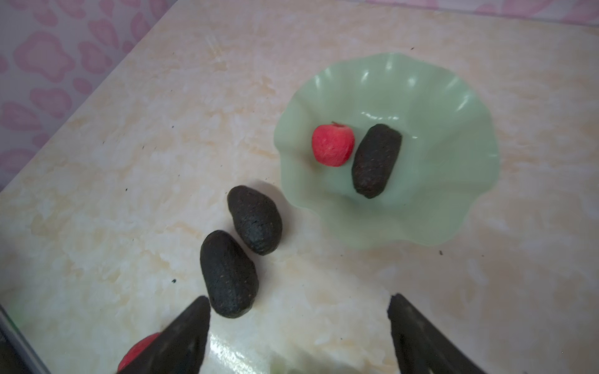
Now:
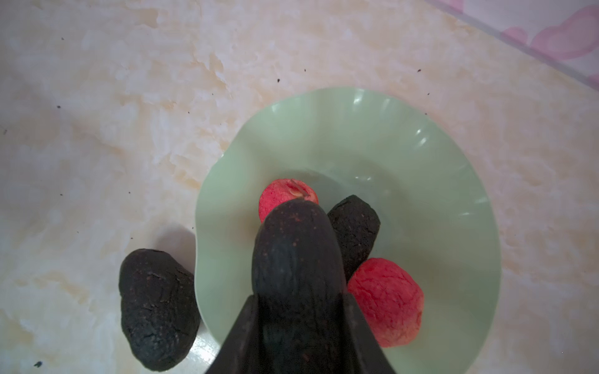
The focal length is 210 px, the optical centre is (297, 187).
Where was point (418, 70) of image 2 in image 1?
[411, 48]
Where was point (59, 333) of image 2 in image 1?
[185, 259]
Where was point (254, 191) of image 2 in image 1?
[307, 138]
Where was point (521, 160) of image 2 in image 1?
[514, 84]
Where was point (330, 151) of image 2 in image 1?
[356, 106]
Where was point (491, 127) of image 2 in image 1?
[480, 69]
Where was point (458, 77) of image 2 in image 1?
[444, 45]
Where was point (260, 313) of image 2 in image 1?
on the gripper
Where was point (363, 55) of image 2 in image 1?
[368, 50]
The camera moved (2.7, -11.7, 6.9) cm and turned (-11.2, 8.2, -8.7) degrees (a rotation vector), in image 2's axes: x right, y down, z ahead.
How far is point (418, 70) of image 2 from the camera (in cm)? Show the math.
Match in image 1: (411, 48)
Lens distortion: small, but non-square pixels can throw off triangulation
Depth ≈ 25.4 cm
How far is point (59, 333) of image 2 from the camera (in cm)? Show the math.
Match in image 1: (185, 259)
Lens distortion: small, but non-square pixels can throw off triangulation
Depth ≈ 19.6 cm
